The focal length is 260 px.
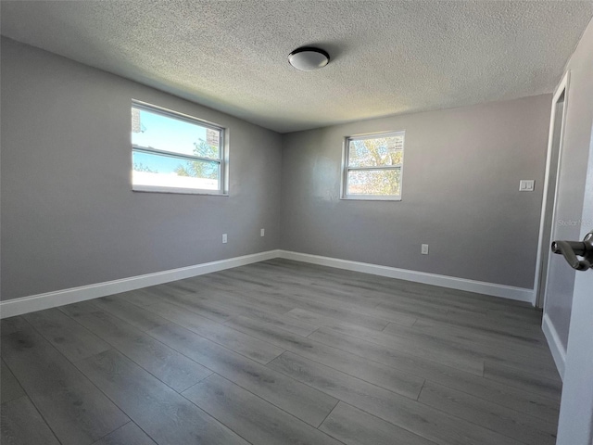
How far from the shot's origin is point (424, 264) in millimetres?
3387

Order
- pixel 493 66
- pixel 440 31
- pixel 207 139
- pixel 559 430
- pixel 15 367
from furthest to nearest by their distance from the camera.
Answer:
1. pixel 207 139
2. pixel 493 66
3. pixel 440 31
4. pixel 15 367
5. pixel 559 430

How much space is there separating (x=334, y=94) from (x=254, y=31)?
4.05 feet

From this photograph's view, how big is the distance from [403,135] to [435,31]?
1.82 meters

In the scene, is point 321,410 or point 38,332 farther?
point 38,332

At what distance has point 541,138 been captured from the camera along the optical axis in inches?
107

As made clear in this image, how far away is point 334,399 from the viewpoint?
4.29 feet

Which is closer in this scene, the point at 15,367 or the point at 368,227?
the point at 15,367

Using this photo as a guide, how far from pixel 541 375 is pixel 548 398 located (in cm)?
24

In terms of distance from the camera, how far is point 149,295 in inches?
105

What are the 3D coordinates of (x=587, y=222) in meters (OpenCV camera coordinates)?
(0.55, 0.00, 0.49)

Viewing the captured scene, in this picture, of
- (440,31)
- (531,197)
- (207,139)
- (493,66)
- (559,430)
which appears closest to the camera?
(559,430)

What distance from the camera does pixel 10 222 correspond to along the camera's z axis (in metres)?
2.07

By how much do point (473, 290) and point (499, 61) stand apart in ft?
7.70

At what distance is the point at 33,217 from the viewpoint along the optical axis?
2.18m

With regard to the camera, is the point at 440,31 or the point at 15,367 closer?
the point at 15,367

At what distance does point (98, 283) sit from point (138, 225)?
667mm

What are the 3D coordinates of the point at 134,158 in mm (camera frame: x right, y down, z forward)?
(-1751, -697, 2818)

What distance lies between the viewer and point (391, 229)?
11.9ft

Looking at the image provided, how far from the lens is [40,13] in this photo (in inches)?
68.7

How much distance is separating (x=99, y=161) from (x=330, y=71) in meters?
2.36

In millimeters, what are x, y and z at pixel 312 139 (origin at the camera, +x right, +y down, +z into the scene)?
(267, -1368, 4293)

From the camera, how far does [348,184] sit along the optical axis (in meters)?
4.08
